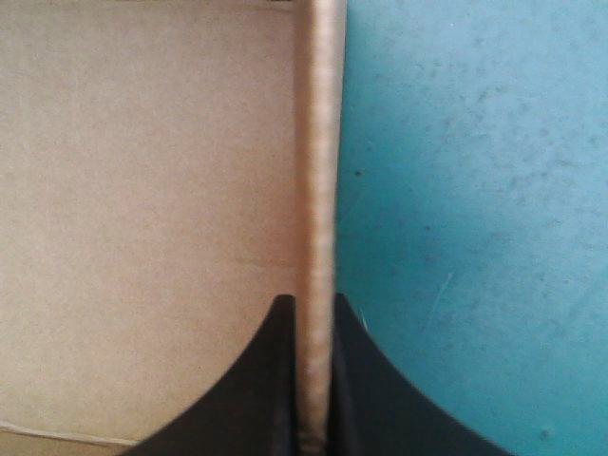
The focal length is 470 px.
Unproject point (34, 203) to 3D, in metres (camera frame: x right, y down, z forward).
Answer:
(-0.101, -0.001, 0.178)

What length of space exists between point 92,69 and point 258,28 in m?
0.060

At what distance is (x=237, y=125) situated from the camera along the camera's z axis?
0.161m

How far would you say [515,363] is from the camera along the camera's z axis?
169 millimetres

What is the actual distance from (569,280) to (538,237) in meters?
0.018

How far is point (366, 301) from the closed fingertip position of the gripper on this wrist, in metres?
0.058

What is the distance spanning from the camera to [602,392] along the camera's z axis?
0.165 meters

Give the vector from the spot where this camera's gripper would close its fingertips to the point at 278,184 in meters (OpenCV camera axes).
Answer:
(-0.010, -0.040, 0.041)

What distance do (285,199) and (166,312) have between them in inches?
2.52

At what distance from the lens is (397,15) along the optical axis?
0.157 m

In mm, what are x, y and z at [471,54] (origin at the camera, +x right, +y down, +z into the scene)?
(55, -50, 155)

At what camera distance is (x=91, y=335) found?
0.185 meters

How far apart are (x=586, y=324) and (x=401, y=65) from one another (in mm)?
109

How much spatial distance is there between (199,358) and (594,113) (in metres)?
0.161

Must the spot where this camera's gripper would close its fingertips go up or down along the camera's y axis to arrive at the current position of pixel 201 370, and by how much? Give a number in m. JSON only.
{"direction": "down", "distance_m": 0.031}

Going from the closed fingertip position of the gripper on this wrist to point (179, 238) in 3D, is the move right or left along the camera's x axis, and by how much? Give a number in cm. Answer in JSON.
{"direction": "left", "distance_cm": 4.7}

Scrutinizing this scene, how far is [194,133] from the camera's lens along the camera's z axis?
0.163 meters

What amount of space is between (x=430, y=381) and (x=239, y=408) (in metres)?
0.125

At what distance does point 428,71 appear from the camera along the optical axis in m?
0.158

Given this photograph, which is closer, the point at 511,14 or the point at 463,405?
the point at 511,14

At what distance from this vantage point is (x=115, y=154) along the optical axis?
0.553 feet

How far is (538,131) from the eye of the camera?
15.5 cm

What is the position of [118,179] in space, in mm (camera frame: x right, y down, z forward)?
(-67, -10, 170)
